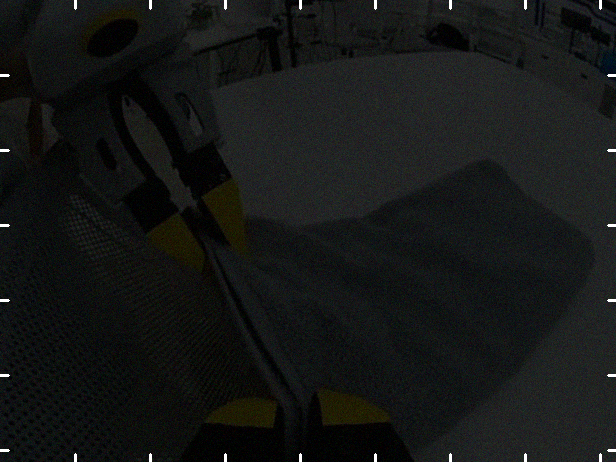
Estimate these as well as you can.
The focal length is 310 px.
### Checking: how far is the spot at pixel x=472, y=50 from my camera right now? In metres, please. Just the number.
2.044

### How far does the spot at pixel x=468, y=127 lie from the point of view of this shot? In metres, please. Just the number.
0.440

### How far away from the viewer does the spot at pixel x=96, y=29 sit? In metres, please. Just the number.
0.084

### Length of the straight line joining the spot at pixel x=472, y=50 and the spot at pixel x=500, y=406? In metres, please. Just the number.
2.844

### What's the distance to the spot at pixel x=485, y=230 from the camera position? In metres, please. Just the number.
0.259

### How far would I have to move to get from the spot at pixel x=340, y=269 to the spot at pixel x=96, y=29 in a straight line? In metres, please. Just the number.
0.210

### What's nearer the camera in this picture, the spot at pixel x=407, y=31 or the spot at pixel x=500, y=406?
spot at pixel x=500, y=406

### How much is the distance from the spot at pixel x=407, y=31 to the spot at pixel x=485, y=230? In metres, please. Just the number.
3.560

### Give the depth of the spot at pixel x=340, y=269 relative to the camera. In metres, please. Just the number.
0.224

